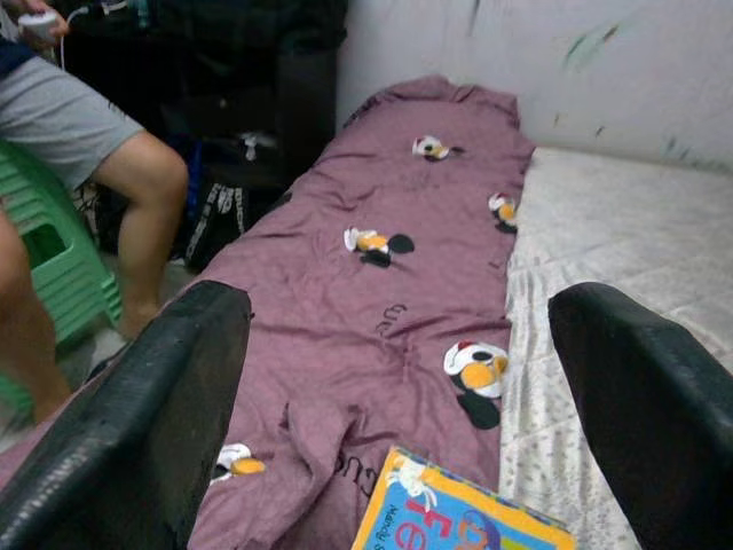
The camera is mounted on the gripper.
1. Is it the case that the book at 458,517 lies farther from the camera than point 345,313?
nope
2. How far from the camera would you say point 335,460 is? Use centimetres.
The range from the camera to point 335,460 is 40.4cm.
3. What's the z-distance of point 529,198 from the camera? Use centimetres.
The z-distance from the camera to point 529,198 is 105.2cm.
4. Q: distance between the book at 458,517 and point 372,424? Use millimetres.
The distance from the book at 458,517 to point 372,424 is 114mm.
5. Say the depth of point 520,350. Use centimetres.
The estimated depth of point 520,350 from the camera is 65.1cm.
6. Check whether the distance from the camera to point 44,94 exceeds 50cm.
yep
